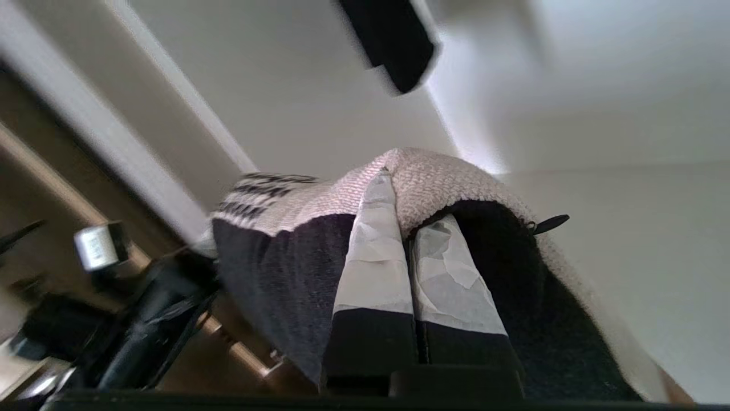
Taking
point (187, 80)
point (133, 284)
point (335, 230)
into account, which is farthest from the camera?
point (187, 80)

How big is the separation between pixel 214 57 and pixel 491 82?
51.0 cm

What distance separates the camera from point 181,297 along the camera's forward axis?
390 mm

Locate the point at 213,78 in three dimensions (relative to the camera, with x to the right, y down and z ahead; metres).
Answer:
(-0.239, -0.198, 0.564)

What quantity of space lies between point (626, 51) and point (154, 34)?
2.275 ft

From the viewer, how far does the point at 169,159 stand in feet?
1.775

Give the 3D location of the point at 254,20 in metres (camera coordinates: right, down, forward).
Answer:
(-0.185, -0.304, 0.596)

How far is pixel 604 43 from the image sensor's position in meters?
0.558

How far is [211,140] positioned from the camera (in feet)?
1.888

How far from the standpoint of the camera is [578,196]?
686 mm

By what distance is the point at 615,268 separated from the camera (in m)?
0.552

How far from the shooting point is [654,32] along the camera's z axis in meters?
0.511

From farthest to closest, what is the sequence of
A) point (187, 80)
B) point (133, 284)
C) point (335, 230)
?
point (187, 80), point (133, 284), point (335, 230)

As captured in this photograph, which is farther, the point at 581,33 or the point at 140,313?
the point at 581,33

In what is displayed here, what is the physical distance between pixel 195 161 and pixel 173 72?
0.434 ft

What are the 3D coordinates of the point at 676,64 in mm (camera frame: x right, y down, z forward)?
(446, -206, 524)

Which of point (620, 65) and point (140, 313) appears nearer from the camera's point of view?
point (140, 313)

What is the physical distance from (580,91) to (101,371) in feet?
2.569

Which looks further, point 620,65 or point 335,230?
point 620,65

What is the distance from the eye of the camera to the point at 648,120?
0.603 meters

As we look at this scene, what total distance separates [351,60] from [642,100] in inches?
19.88

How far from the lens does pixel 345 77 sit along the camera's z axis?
2.323 feet

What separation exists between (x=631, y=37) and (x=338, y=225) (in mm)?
609
